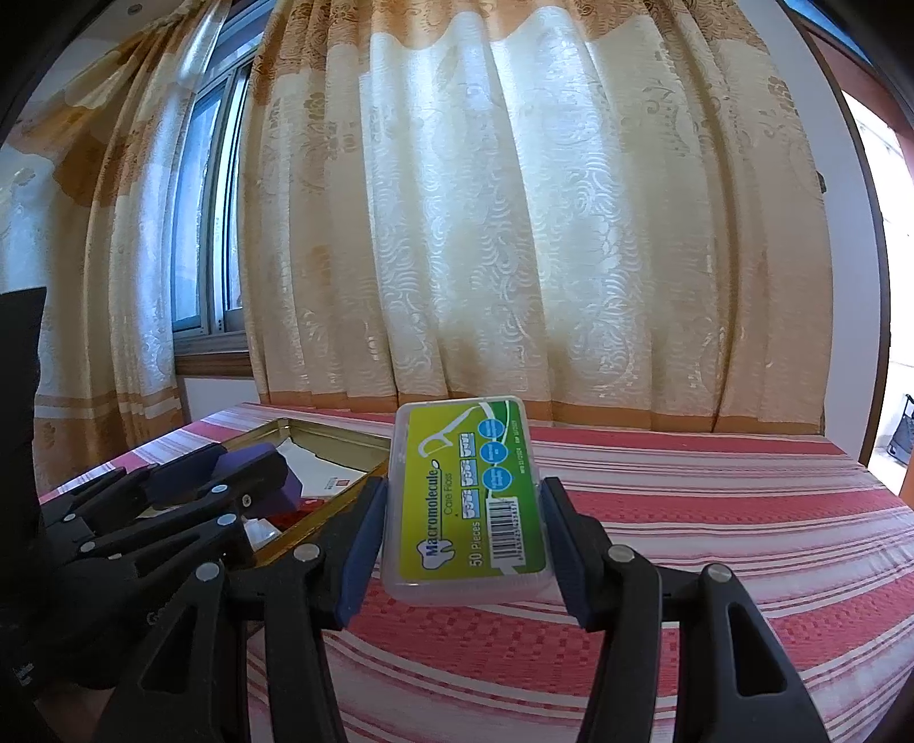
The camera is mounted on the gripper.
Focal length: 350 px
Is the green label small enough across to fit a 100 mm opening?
Yes
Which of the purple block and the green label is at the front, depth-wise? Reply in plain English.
The green label is nearer the lens.
